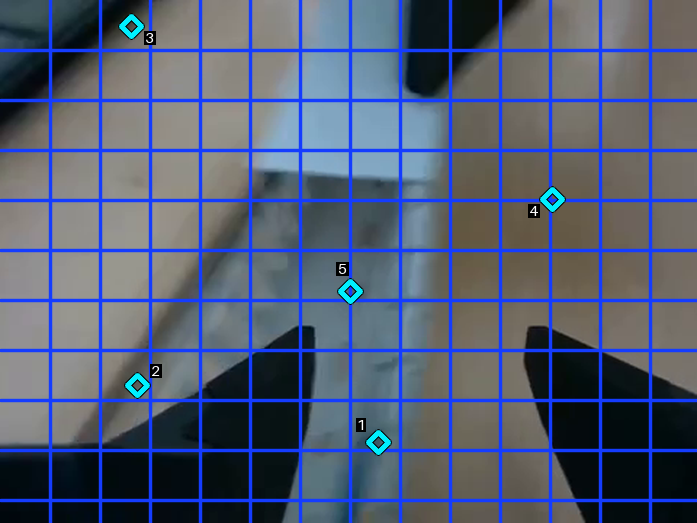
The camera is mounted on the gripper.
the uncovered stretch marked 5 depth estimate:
6 inches
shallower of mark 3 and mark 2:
mark 2
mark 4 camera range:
7 inches
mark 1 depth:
5 inches
